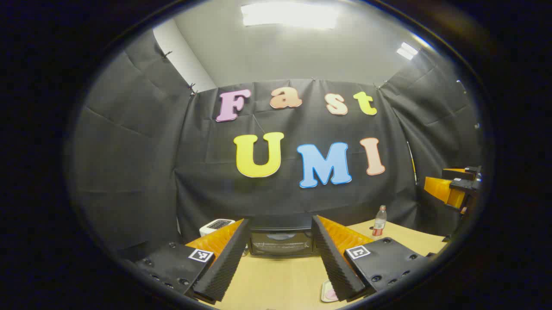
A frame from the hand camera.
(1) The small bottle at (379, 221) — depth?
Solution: Estimated at 45.9 centimeters.
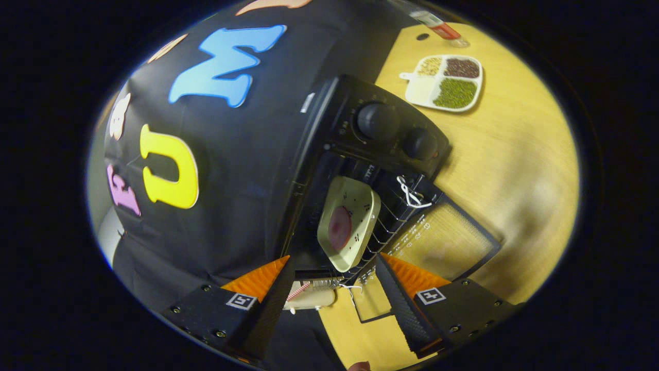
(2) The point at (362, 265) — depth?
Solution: Estimated at 22.2 centimeters.
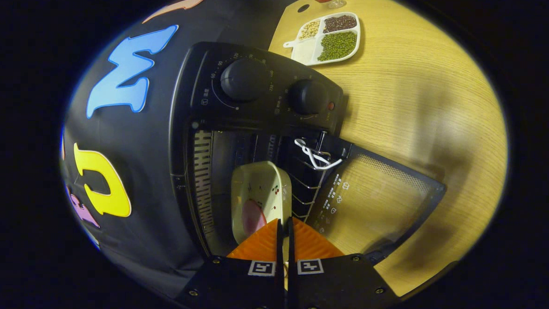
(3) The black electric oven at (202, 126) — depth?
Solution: Estimated at 9.6 centimeters.
